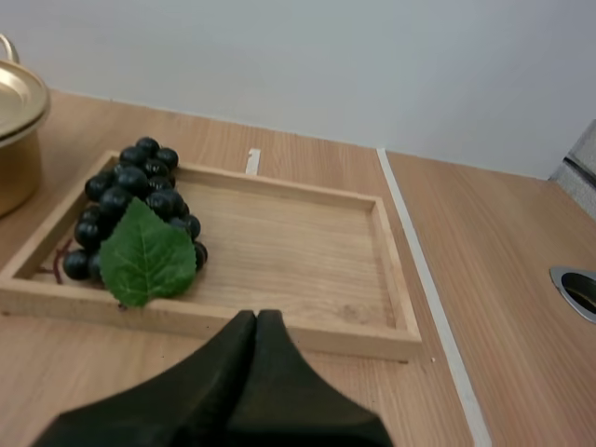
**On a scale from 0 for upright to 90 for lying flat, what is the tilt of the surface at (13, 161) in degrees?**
13°

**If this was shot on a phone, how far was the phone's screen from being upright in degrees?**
39°

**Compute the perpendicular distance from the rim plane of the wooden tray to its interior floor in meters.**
0.016 meters

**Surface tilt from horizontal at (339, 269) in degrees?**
0°

